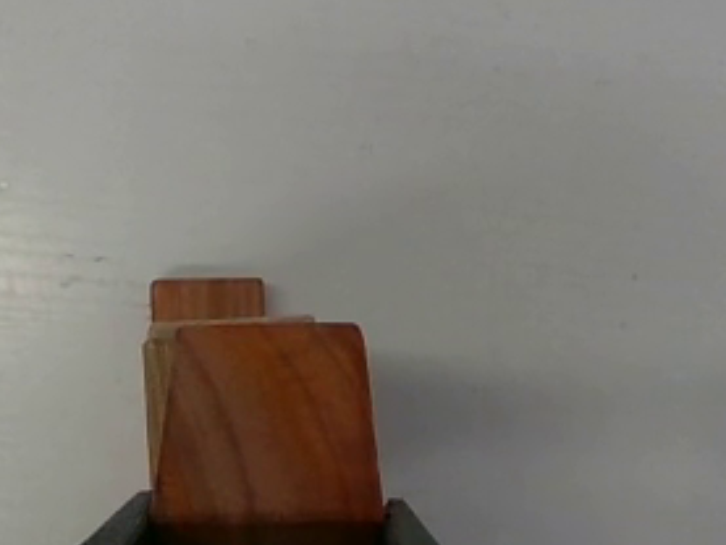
Do you think the spot at <276, 522> or the spot at <48, 402> is closer to the camera?
Should be the spot at <276, 522>.
Do you think the spot at <357, 64> or the spot at <355, 493> is closer to the camera?
Should be the spot at <355, 493>.
What's the depth of the spot at <43, 514> in this frame? Roughly is fine.
Somewhere near 27 centimetres.
Estimate the camera's range to the spot at <373, 182>. Roughly is fine.
It's roughly 30 centimetres from the lens.
how about the spot at <9, 501>, is it farther than 20 centimetres from the camera
yes
Find the distance between the spot at <9, 501> and the spot at <43, 514>. Roughly is fine.
About 1 centimetre.
